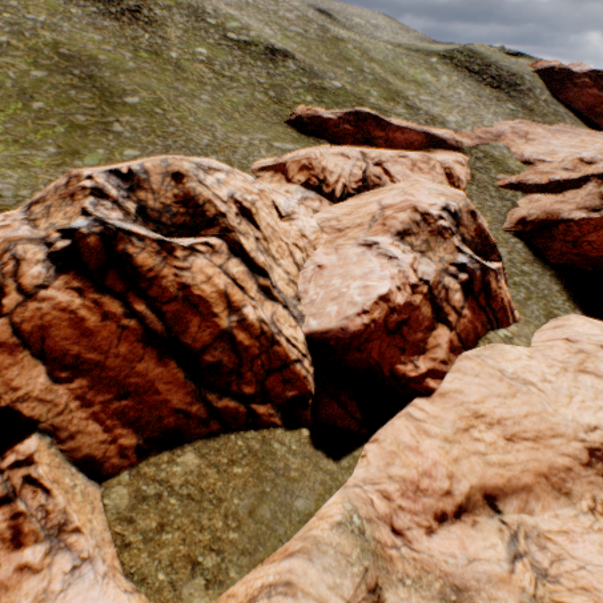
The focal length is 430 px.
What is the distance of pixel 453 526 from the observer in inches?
628

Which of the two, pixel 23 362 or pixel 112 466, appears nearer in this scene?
pixel 23 362

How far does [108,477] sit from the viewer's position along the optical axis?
15720 millimetres

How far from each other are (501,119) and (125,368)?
182 ft

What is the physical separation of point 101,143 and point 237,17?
31949 mm

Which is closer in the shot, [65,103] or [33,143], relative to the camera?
[33,143]

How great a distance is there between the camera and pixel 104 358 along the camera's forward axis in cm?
1584

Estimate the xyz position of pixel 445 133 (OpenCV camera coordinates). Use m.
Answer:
(14.59, -17.00, 41.05)

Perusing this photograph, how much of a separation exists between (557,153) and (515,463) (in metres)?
39.2

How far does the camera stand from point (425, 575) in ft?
48.9

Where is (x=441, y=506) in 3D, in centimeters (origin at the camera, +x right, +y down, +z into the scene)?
(540, 777, 1638)

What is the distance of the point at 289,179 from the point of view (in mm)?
29800

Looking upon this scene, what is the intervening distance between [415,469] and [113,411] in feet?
37.8

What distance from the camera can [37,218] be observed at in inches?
681

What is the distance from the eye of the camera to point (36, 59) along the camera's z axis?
113ft

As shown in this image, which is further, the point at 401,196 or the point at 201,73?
the point at 201,73

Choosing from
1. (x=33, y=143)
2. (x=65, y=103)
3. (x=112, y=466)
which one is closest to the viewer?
(x=112, y=466)

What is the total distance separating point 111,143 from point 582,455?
32270mm

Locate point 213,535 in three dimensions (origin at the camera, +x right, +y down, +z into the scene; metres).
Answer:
(-2.86, 7.78, 15.01)

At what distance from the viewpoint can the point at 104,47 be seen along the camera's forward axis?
126 feet

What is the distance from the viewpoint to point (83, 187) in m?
17.7

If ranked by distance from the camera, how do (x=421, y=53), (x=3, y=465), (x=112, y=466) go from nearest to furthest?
(x=3, y=465) → (x=112, y=466) → (x=421, y=53)

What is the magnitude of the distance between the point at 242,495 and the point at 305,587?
4.00 meters
